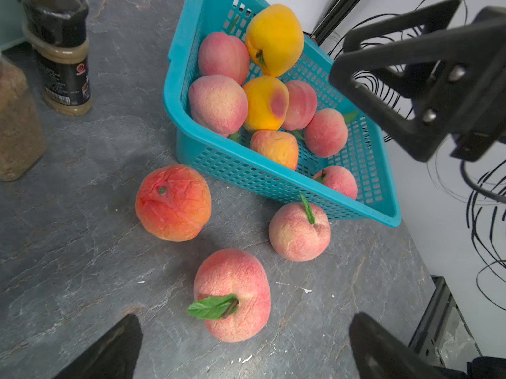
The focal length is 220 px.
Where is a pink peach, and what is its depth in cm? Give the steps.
Pixel: (326, 130)
Edges: (312, 119), (342, 147)
Span in pixels = sqrt((342 - 312)^2 + (147 - 119)^2) = 41 px
Physical span: about 7.2 cm
Distance from the camera = focal length * physical span / span in pixels = 220 * 7.2 / 41 = 38.6 cm
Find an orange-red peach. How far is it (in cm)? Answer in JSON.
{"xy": [230, 272], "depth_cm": 19.7}
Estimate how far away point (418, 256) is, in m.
0.553
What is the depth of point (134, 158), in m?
0.251
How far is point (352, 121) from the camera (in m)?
0.428
